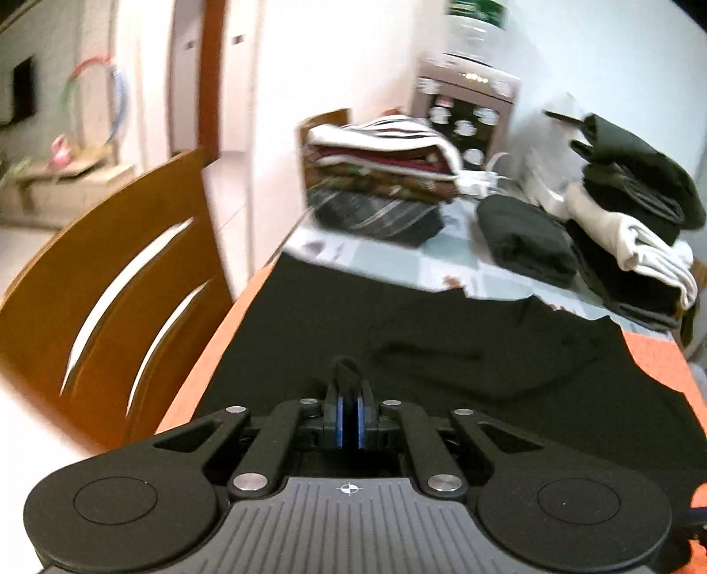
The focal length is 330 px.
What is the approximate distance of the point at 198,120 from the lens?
2813 mm

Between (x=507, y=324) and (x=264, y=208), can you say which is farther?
(x=264, y=208)

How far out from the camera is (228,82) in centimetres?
257.4

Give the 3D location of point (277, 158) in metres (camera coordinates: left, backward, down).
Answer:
(0.270, -1.129, -0.563)

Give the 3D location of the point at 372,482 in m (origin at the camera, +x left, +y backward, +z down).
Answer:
(-0.005, -0.061, 0.036)

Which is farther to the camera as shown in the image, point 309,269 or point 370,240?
point 370,240

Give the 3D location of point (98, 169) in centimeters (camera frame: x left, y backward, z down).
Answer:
(202.1, -192.0, -112.0)

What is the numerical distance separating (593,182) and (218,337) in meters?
0.71

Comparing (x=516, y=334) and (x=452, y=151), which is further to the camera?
(x=452, y=151)

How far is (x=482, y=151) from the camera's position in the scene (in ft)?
2.61

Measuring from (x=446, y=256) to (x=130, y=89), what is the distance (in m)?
2.58

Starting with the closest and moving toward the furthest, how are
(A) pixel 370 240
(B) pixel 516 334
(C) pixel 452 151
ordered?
(B) pixel 516 334
(C) pixel 452 151
(A) pixel 370 240

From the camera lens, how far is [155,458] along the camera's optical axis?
6.2 centimetres

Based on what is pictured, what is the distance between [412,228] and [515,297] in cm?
18.7

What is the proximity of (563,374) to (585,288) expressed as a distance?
30.9 cm

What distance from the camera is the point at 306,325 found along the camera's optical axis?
13.26 inches

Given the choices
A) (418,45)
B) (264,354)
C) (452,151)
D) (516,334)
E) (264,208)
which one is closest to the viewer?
(264,354)

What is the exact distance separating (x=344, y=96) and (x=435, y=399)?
40.39 inches

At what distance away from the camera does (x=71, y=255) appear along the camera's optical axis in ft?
0.82

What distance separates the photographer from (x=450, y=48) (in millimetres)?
691

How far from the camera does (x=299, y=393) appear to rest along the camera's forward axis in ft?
0.90

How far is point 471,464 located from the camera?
7.4cm

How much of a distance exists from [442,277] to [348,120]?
710 millimetres
